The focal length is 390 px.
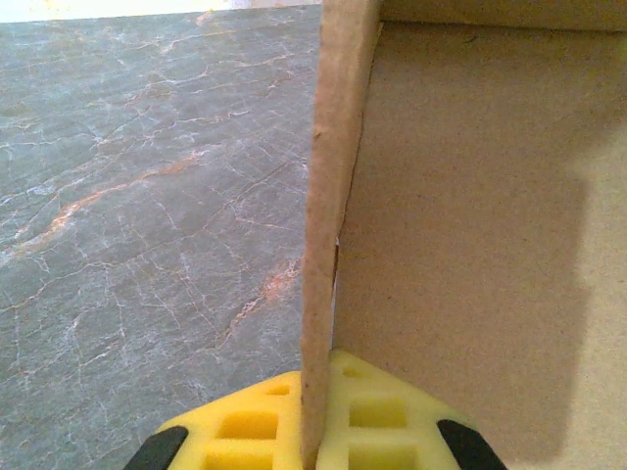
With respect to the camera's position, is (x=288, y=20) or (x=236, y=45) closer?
(x=236, y=45)

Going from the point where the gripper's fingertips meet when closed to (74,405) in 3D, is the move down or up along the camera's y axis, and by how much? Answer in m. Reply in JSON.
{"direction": "down", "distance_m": 0.023}

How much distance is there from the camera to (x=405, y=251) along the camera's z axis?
0.104 m

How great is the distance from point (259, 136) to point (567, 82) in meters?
0.171

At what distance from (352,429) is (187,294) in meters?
0.115

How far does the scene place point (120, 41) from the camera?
0.329 metres

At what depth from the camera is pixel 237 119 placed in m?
0.253

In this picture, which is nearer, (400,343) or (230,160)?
(400,343)

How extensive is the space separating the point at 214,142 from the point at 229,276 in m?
0.103

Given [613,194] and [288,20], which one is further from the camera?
[288,20]

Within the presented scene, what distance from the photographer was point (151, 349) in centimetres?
14.5

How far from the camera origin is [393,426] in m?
0.070

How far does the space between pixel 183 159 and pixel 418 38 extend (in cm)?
15.5

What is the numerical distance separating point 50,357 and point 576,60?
197mm

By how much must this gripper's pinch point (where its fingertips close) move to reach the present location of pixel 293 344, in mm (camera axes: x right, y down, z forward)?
(-7, 7, 55)

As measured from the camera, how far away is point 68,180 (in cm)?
20.6

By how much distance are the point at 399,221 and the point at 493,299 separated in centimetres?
3.2

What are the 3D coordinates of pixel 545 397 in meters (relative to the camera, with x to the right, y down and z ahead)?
(0.061, 0.042, 0.099)

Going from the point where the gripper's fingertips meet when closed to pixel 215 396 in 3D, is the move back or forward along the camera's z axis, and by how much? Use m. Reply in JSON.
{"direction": "forward", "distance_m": 0.041}

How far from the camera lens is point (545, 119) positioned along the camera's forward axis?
10.6cm

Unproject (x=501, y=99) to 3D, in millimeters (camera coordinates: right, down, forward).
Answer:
(54, -38, 107)

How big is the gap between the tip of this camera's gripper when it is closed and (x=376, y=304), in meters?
0.025

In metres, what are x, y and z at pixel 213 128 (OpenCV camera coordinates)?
(-0.061, -0.068, 0.245)

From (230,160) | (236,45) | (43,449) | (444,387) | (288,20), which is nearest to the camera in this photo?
(444,387)

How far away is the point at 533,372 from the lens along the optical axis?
0.099 meters

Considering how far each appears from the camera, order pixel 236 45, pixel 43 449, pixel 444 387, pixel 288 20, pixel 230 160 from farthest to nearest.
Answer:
pixel 288 20 > pixel 236 45 > pixel 230 160 > pixel 43 449 > pixel 444 387

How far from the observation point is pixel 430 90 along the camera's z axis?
0.353 feet
